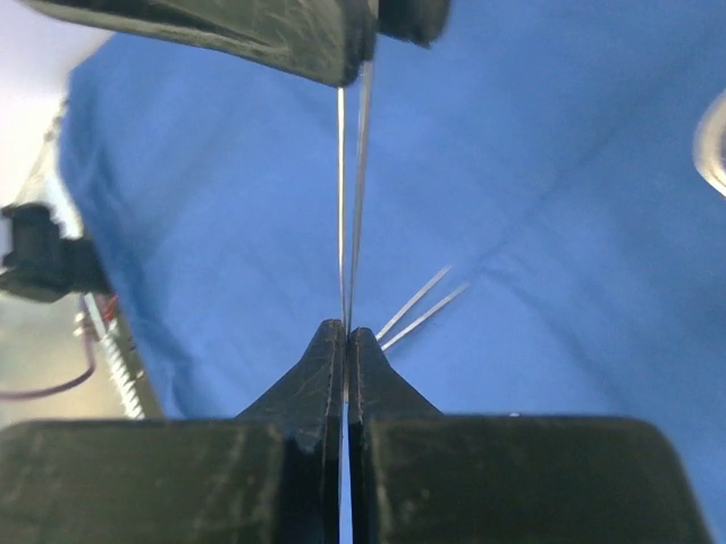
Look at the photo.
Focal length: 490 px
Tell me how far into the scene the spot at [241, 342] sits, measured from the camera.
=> 45.2cm.
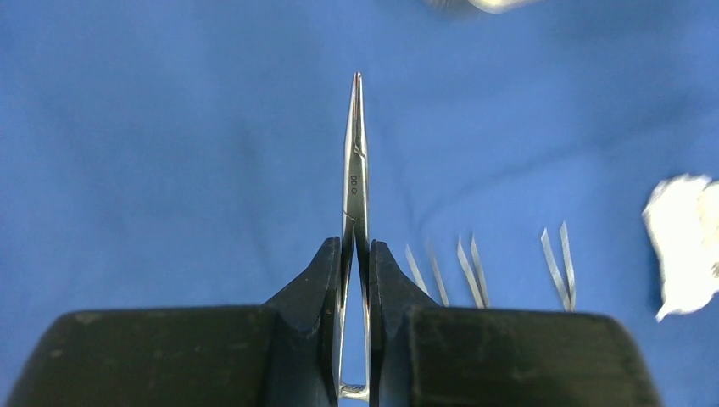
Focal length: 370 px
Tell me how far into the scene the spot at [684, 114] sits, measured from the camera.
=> 26.2cm.
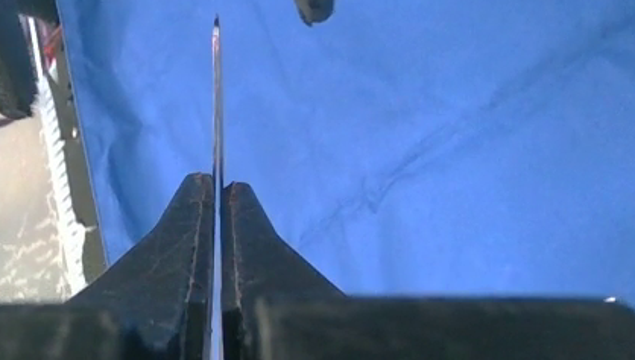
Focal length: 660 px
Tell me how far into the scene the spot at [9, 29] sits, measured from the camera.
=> 11.6cm.
